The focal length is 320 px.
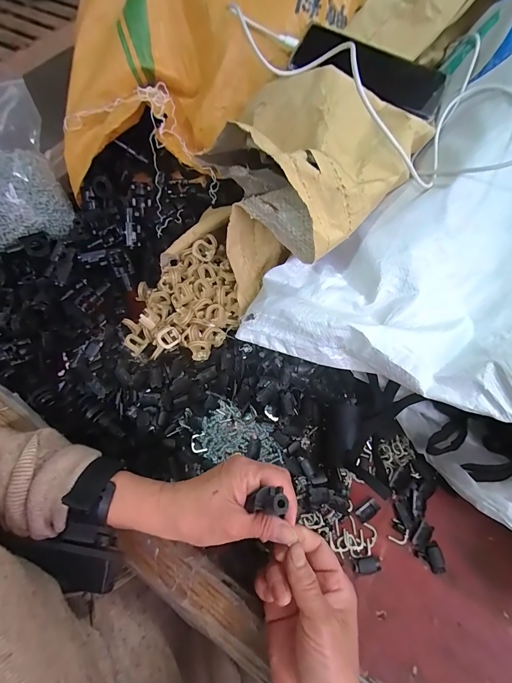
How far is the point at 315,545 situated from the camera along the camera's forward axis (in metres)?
0.259

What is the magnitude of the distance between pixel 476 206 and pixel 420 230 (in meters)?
0.056

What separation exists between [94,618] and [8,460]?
150 millimetres

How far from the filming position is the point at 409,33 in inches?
13.59

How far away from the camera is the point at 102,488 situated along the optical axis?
245mm

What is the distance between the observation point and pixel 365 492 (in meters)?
0.327

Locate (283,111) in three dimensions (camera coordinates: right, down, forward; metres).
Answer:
(0.028, -0.231, 0.323)

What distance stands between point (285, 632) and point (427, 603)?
0.462 feet

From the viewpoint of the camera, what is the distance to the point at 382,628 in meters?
0.281

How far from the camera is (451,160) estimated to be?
31.1cm

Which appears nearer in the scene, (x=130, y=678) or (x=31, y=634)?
(x=31, y=634)

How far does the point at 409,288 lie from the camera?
313 mm

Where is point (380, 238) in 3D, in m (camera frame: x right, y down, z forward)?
(0.124, -0.102, 0.320)

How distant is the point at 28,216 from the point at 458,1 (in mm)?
550

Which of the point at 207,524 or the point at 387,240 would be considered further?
the point at 387,240

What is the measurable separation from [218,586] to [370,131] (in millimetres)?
440

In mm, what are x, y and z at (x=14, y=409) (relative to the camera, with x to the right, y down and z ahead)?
(-273, 77, 364)

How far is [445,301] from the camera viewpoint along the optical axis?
1.045 feet

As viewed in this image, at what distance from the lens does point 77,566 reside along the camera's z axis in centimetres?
24.6

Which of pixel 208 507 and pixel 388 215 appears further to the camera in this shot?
pixel 388 215

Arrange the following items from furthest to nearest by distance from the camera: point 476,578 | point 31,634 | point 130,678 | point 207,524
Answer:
1. point 476,578
2. point 130,678
3. point 207,524
4. point 31,634

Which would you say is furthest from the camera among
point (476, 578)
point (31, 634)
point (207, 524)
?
point (476, 578)

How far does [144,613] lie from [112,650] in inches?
1.39
